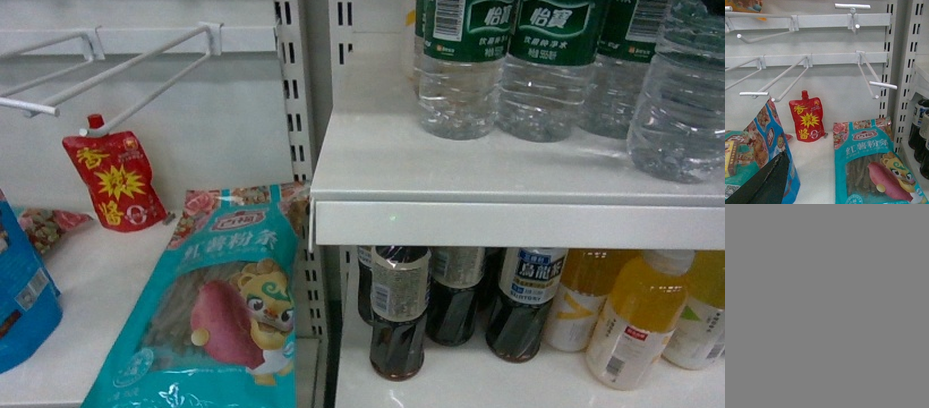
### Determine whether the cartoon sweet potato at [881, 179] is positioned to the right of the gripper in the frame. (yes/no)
yes

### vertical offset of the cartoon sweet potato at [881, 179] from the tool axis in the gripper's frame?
280 millimeters down

